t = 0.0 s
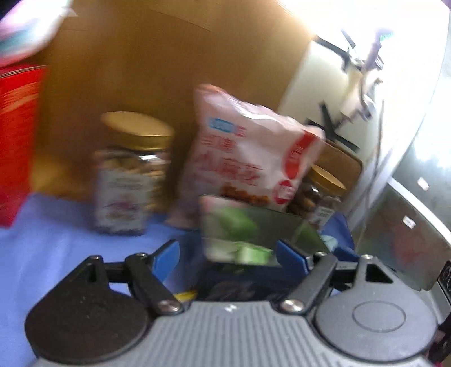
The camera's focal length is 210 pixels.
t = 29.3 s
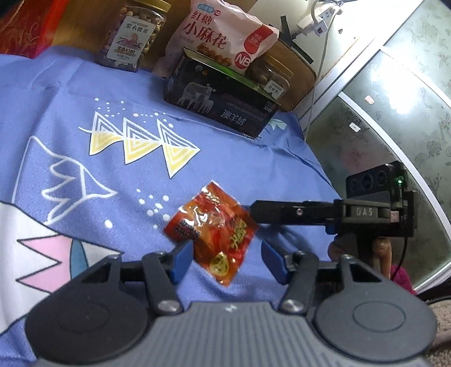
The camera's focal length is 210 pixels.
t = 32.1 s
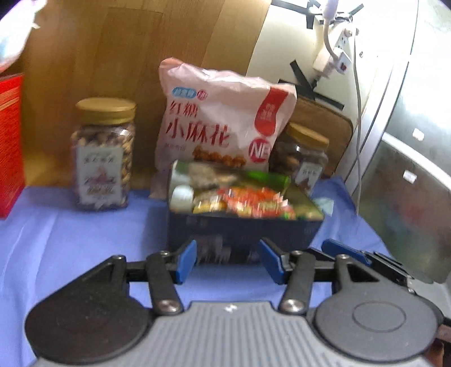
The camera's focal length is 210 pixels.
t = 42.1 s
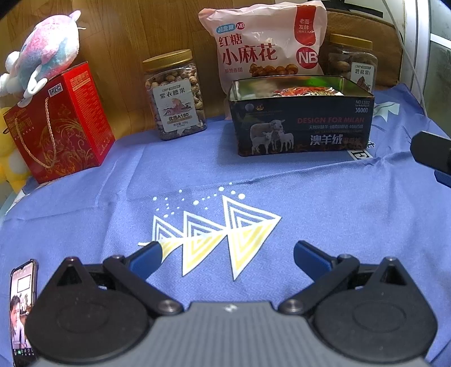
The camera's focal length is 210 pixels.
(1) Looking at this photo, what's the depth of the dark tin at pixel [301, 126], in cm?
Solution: 26
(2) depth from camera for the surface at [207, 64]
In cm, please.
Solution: 37
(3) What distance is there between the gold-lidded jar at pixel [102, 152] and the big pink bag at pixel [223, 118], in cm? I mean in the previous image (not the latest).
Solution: 18
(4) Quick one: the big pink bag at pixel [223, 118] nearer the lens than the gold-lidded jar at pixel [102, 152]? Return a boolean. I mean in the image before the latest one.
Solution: False
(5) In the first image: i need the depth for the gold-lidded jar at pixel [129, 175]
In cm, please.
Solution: 23
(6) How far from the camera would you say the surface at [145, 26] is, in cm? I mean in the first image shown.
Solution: 20
